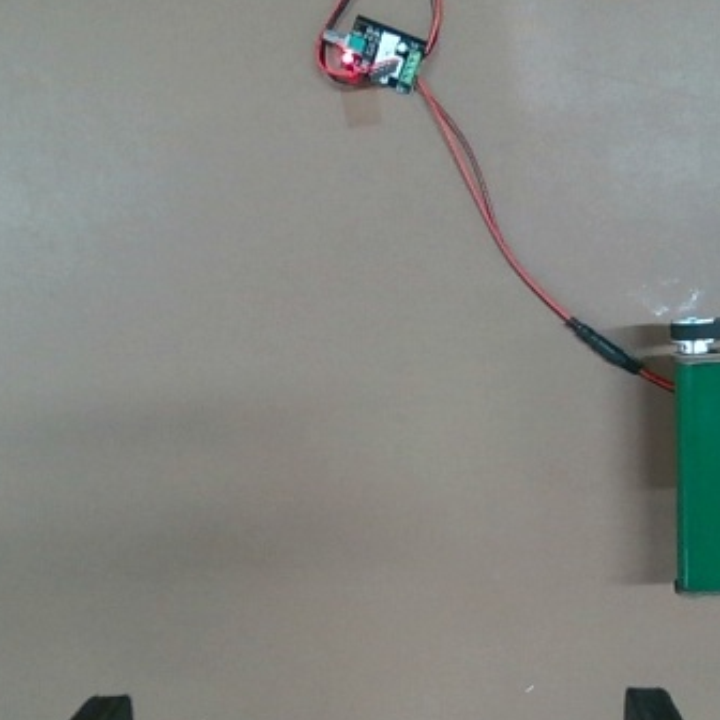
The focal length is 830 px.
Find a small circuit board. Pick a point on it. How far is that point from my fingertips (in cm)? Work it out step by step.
Where the fingertips would meet: at (385, 711), depth ≈ 16.4 cm
Small circuit board: at (380, 54), depth ≈ 53.5 cm
Forward = object depth - fingertip depth = 53.5 - 16.4 = 37.1 cm
Right of the fingertips ≈ -2.6 cm
Down from the fingertips ≈ -28.4 cm
Straight-line distance = √(forward² + right² + down²) = √(37.1² + (-2.6)² + (-28.4)²) = 46.8 cm
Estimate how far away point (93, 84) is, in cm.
55.3
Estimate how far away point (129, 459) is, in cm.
59.9
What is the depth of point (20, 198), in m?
0.567
